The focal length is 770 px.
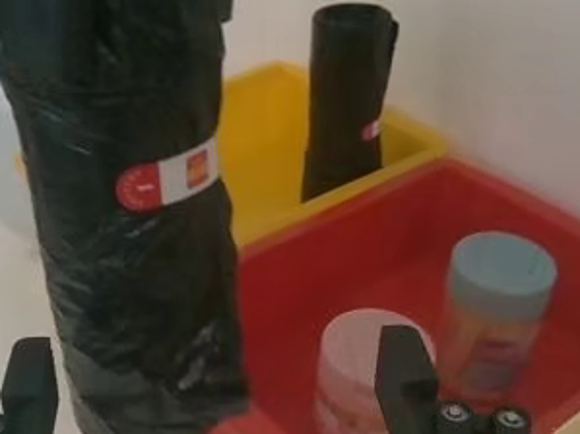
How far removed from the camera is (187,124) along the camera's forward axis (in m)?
0.160

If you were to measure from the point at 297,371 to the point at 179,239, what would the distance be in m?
0.279

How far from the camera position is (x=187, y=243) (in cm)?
17.3

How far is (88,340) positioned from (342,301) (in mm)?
318

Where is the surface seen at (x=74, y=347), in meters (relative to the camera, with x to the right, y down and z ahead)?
(-0.052, 0.032, 0.179)

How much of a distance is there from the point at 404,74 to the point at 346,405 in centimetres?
28.3

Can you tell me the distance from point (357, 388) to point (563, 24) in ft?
0.812

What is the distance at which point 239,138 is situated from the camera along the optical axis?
60.8cm

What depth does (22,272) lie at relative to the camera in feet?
1.597

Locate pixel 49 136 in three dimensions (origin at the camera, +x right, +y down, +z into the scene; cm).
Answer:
(-5.0, -1.7, 15.3)

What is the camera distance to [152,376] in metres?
0.180

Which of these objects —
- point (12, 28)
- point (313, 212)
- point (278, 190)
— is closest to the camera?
point (12, 28)

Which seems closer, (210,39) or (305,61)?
(210,39)

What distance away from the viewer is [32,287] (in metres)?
0.476

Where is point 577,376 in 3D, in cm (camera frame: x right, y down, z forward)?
(15.6, 8.8, 44.2)

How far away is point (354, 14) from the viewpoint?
1.491 ft

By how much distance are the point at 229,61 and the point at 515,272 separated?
1.288ft

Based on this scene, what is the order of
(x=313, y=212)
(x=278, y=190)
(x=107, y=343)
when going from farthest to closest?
1. (x=278, y=190)
2. (x=313, y=212)
3. (x=107, y=343)

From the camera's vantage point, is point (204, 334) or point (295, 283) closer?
point (204, 334)

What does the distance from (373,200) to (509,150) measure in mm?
99

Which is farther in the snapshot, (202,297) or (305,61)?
(305,61)

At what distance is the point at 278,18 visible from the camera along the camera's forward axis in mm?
630

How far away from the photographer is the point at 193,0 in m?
0.149
